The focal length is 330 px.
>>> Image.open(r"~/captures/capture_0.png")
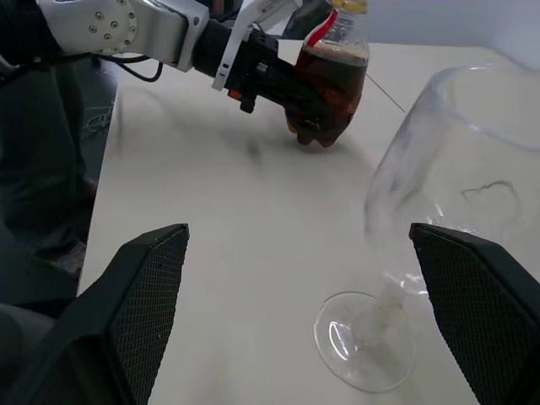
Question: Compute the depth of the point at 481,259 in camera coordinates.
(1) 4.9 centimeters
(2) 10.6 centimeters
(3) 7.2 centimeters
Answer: (3)

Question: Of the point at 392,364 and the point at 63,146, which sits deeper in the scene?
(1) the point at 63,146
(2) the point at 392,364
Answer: (1)

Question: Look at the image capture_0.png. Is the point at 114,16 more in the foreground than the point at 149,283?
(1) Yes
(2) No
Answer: (2)

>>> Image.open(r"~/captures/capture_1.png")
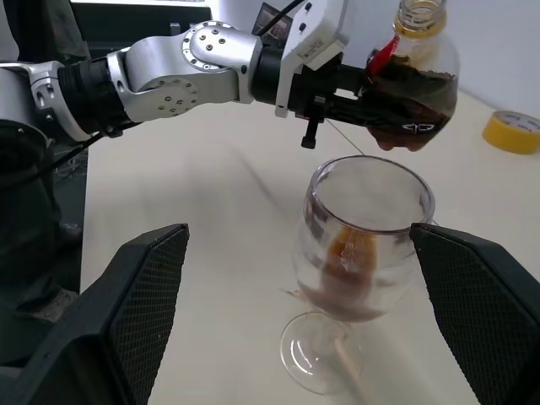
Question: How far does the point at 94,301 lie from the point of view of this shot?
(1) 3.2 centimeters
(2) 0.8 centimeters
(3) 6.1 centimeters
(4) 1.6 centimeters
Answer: (3)

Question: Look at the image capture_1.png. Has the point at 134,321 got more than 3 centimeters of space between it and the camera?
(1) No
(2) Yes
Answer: (2)

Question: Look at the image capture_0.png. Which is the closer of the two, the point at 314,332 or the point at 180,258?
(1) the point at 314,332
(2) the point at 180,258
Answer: (2)

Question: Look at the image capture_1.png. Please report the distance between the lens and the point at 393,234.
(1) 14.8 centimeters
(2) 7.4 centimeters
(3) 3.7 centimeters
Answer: (1)

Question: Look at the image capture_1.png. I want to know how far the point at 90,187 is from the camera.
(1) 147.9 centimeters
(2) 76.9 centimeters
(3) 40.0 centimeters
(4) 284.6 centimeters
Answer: (3)

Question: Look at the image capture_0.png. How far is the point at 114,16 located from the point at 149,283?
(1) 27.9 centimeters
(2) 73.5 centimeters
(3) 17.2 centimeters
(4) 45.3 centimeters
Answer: (1)

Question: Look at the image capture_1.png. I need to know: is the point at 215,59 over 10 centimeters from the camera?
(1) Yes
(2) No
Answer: (1)

